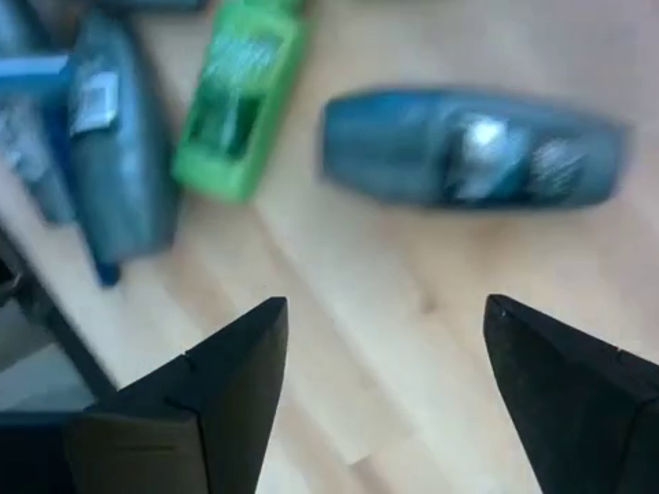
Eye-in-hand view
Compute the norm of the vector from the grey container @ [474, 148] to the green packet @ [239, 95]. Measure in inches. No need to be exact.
About 4 inches.
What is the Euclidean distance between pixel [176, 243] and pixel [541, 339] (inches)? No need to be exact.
About 8 inches.
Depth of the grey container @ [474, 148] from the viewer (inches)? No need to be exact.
About 6 inches.
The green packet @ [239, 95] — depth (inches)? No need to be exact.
About 7 inches.
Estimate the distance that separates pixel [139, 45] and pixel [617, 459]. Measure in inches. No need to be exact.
About 9 inches.
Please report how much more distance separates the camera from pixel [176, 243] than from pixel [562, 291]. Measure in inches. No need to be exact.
About 2 inches.
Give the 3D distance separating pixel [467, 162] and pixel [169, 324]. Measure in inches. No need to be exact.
About 7 inches.
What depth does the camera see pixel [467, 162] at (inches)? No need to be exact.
About 6 inches.
